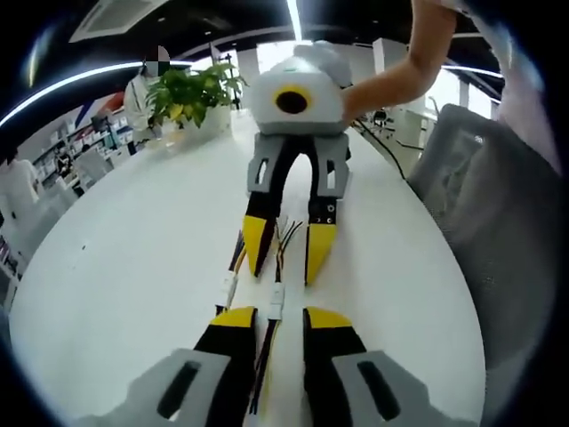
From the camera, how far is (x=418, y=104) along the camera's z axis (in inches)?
111.95

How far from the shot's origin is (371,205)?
0.23 meters

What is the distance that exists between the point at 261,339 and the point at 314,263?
7.1cm

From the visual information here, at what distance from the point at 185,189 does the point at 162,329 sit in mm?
261

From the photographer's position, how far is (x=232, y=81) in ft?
1.75

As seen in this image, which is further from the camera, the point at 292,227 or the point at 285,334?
the point at 292,227

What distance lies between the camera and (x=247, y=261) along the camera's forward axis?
7.00 inches

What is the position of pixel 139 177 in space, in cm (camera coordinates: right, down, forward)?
(-44.6, -13.5, 44.2)

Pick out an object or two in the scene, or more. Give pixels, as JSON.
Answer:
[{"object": "joined cable", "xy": [275, 301]}]

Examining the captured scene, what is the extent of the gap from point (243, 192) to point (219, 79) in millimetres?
501

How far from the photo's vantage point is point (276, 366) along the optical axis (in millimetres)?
100

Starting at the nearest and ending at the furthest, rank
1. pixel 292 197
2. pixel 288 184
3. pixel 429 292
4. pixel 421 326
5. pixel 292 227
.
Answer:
pixel 421 326
pixel 429 292
pixel 292 227
pixel 292 197
pixel 288 184

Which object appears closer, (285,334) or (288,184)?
(285,334)

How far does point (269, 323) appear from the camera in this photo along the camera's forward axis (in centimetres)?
12.7

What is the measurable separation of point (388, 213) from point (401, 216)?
0.060 ft

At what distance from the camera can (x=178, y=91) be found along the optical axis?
0.44 metres

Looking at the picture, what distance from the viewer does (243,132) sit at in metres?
0.63

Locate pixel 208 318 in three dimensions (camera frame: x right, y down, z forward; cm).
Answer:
(-6.2, 8.0, 13.1)
